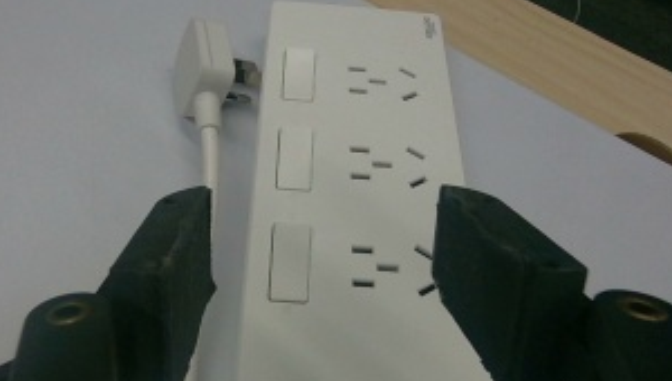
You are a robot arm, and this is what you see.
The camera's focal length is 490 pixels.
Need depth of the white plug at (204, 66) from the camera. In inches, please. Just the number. 7.8
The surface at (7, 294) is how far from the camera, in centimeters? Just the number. 17.3
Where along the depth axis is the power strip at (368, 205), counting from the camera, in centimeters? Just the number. 18.9
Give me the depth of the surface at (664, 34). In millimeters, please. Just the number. 1383
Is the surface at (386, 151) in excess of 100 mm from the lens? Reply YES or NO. YES
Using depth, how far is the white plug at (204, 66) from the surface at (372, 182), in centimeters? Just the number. 8.4
